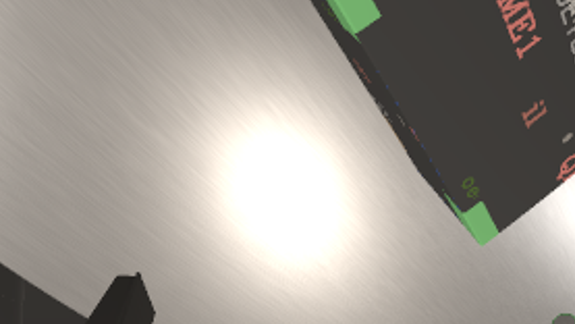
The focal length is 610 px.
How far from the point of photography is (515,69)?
17.8cm

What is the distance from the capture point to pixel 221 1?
196 millimetres

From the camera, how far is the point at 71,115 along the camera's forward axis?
202mm

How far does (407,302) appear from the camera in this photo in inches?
12.35

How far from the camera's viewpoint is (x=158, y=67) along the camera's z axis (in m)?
0.20

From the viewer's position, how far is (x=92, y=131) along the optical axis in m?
0.21

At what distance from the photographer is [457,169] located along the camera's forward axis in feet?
0.64

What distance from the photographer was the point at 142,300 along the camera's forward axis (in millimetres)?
130
